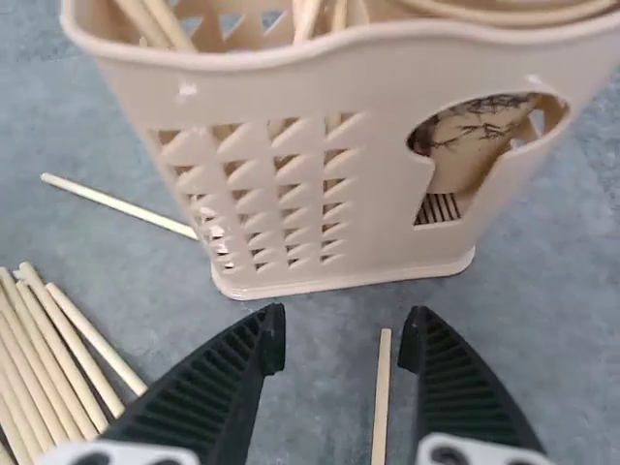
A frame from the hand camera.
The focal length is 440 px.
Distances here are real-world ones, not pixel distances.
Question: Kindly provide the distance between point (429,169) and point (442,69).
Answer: around 4.8 cm

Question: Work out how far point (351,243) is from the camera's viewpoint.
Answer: around 20.5 cm

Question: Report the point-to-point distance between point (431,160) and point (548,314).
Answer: around 12.0 cm

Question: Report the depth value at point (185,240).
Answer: around 25.4 cm

